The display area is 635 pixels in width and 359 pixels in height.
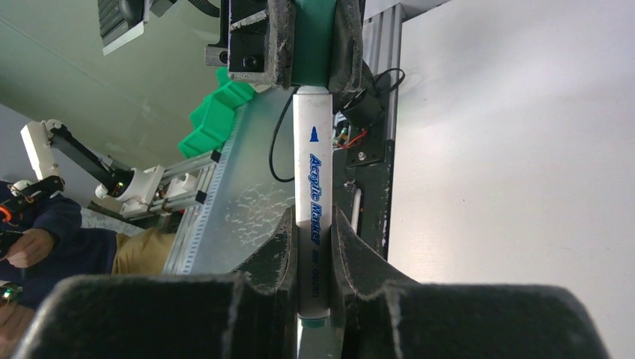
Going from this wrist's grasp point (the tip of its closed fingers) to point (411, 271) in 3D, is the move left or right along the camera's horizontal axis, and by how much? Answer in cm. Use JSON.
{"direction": "right", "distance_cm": 11.8}

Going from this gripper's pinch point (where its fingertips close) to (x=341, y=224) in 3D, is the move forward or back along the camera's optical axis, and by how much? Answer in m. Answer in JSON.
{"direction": "back", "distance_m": 0.028}

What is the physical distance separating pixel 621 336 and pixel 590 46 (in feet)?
1.12

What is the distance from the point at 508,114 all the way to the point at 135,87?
168.3cm

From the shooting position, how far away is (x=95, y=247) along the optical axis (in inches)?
37.35

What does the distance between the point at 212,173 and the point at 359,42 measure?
81.4 cm

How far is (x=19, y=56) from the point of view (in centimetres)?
141.7

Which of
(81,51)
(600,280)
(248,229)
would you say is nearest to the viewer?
(600,280)

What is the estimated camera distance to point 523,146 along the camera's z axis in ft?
1.30

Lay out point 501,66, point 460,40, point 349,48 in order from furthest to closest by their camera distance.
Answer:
point 460,40
point 501,66
point 349,48

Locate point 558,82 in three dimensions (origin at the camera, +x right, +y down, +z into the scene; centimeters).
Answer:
(30.6, -12.4, 40.9)

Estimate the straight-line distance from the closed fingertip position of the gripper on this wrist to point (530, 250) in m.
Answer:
0.30

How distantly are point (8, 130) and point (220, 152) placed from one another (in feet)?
4.94

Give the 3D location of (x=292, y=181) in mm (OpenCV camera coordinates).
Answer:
(-54, 4, 631)

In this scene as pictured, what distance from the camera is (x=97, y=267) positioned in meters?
0.92

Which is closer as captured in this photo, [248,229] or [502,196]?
[502,196]

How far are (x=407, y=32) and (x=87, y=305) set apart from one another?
71.1 cm

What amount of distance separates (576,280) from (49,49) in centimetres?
191.5

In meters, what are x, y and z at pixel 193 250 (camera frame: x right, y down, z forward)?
(-0.287, 0.162, 0.730)

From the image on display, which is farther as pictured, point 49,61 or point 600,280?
point 49,61

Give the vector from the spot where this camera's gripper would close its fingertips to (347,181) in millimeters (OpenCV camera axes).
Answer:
(47, -14, 393)

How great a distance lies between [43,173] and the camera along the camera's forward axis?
2.530 ft

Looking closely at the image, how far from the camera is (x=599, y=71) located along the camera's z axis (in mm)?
385

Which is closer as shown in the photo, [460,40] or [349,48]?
[349,48]

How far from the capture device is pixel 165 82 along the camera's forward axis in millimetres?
1568

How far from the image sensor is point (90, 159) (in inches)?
33.98

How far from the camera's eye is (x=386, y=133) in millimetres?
541
